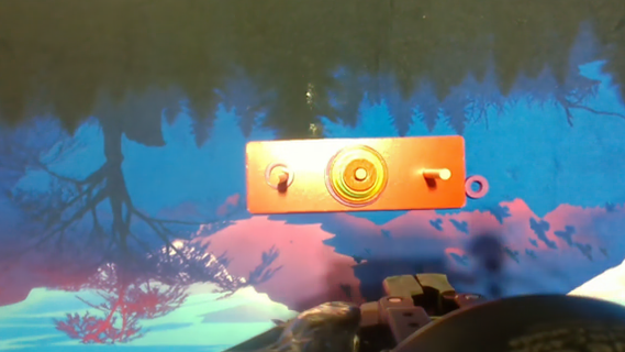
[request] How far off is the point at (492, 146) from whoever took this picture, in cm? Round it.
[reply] about 41 cm
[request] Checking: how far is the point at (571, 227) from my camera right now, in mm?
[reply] about 410 mm
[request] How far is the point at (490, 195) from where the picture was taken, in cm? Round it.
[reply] about 41 cm
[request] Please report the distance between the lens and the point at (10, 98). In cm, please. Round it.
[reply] about 42 cm
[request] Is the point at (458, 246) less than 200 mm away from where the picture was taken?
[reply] no
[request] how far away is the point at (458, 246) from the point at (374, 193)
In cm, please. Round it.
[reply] about 9 cm
